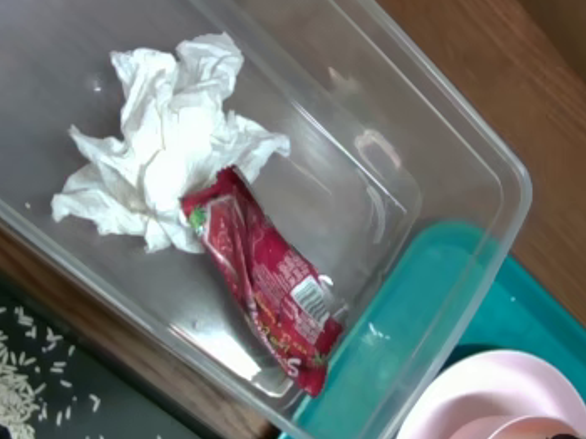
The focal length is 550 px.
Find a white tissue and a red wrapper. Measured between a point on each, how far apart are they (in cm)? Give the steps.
White tissue: pixel (186, 141), depth: about 27.6 cm
Red wrapper: pixel (272, 278), depth: about 30.9 cm
Offset in the image plane: about 8.3 cm
Depth offset = 30.9 - 27.6 = 3.3 cm
Total distance = sqrt(offset in the image plane^2 + depth offset^2) = sqrt(8.3^2 + 3.3^2) = 8.9 cm
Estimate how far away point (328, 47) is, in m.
0.308
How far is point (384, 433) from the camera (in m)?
0.248
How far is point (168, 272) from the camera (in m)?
0.319
